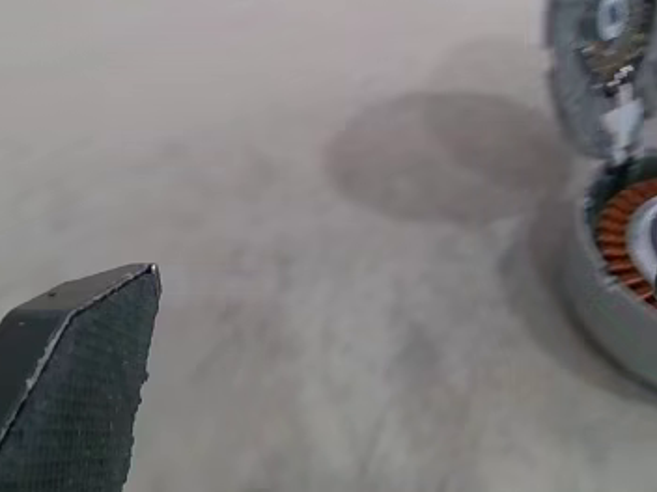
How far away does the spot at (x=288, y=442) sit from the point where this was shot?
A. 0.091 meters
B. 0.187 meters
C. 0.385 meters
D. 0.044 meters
B.

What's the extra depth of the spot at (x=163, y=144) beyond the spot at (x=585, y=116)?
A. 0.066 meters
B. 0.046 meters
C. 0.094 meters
A.

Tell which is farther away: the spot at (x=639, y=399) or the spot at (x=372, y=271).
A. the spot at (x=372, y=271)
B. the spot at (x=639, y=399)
A.

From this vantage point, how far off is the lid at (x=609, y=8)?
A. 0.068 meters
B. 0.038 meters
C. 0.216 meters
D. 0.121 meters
C.

